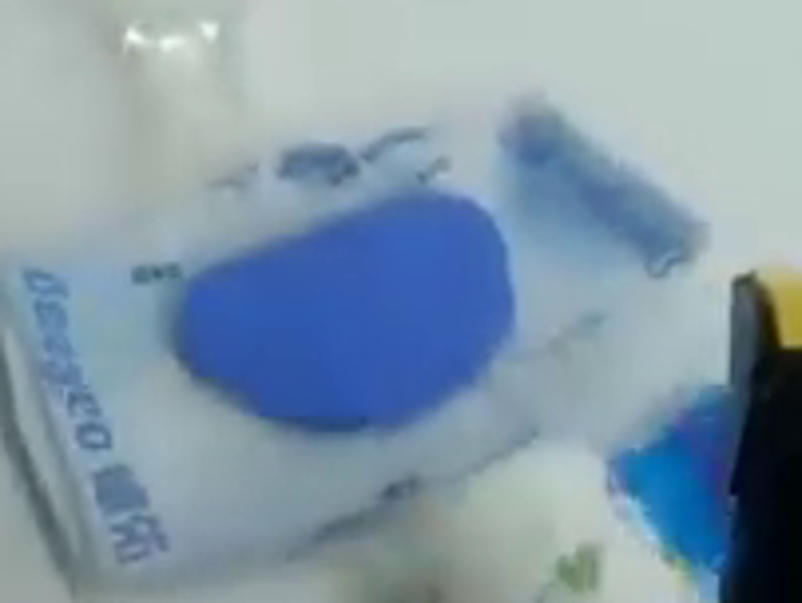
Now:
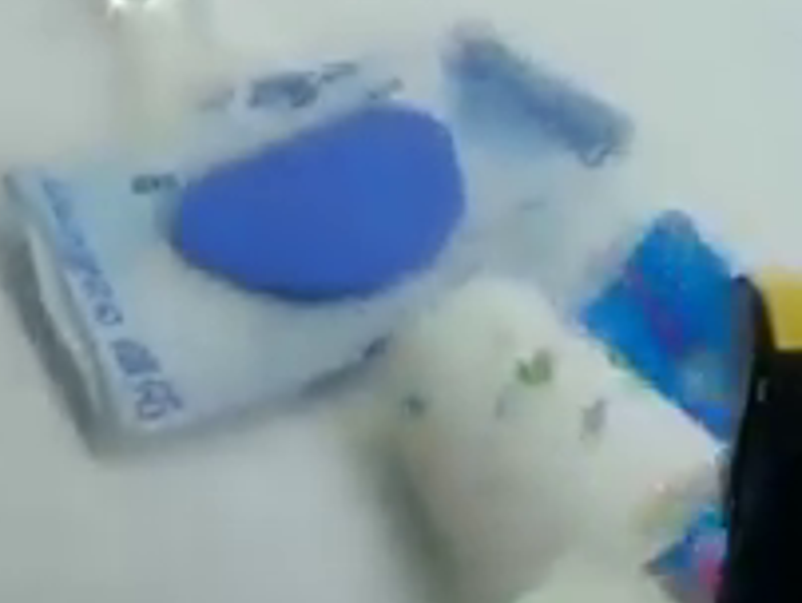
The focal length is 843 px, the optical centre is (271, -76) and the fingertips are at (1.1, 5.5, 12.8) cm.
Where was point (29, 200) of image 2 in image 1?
[8, 295]
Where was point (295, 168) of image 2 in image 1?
[322, 263]
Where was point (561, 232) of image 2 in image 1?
[619, 363]
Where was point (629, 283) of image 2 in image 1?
[688, 433]
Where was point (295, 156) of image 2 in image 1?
[323, 248]
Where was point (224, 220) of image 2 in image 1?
[235, 324]
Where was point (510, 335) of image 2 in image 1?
[554, 524]
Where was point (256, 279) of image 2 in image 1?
[267, 402]
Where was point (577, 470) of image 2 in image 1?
out of view
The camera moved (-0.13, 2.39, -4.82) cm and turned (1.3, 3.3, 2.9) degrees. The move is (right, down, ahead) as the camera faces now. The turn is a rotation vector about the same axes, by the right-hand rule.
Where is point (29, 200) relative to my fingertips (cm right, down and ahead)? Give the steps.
Same point in image 1: (8, 295)
Lens distortion: too large to triangulate
Depth by eye ≈ 25.0 cm
Right of the camera ≈ -7.7 cm
Down from the camera ≈ 8.8 cm
Offset = (right, down, depth) - fingertips = (-7.7, 8.8, 25.0) - (1.1, 5.5, 12.8) = (-8.8, 3.3, 12.2) cm
Would the fingertips close on that exact spot? no
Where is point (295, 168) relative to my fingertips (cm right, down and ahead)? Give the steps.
Same point in image 1: (322, 263)
Lens distortion: too large to triangulate
Depth by eye ≈ 29.1 cm
Right of the camera ≈ 0.9 cm
Down from the camera ≈ 8.7 cm
Offset = (right, down, depth) - fingertips = (0.9, 8.7, 29.1) - (1.1, 5.5, 12.8) = (-0.2, 3.2, 16.3) cm
Would the fingertips close on that exact spot? no
